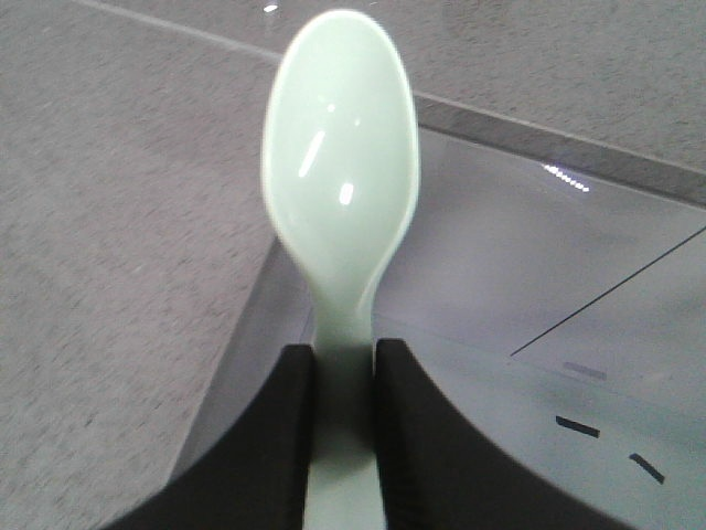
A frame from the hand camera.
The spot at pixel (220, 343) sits 40.5 cm from the camera.
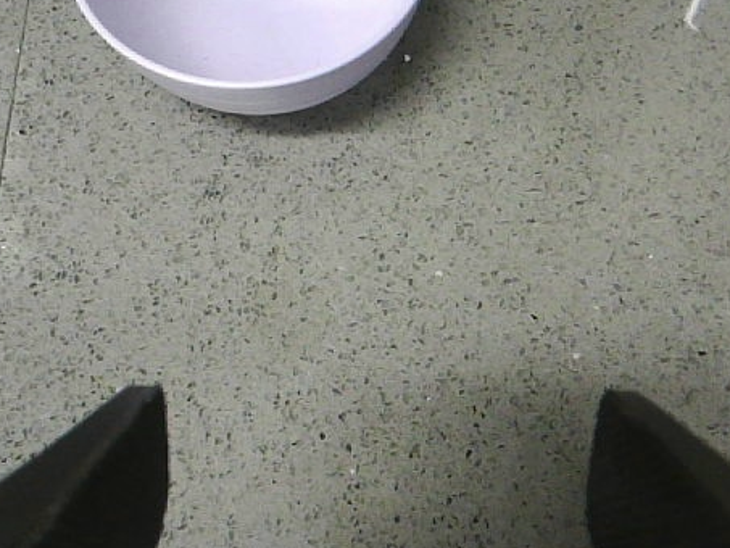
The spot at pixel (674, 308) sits 29.3 cm from the camera.
